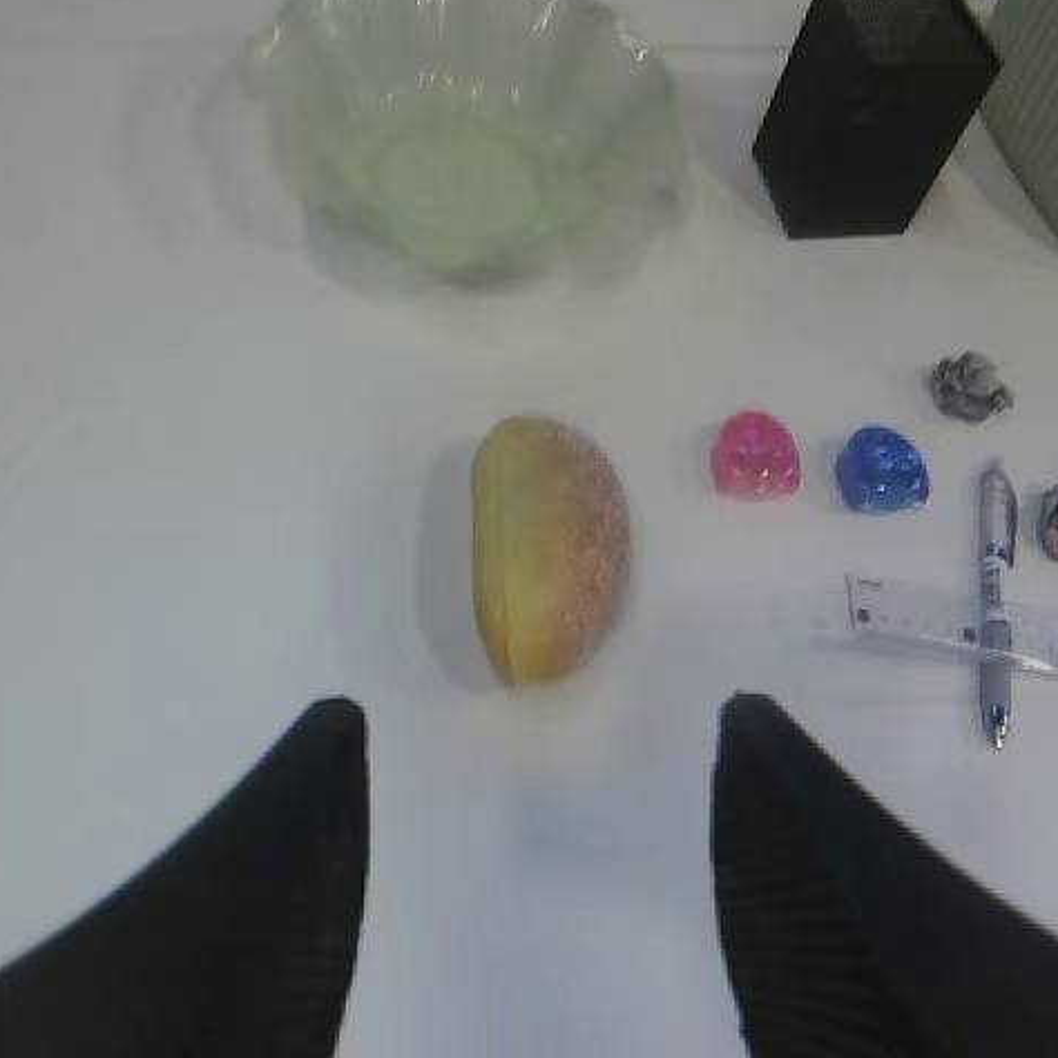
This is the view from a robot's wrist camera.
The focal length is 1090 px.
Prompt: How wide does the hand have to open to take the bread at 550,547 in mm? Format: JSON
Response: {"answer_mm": 59}

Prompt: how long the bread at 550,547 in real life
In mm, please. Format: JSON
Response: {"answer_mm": 107}

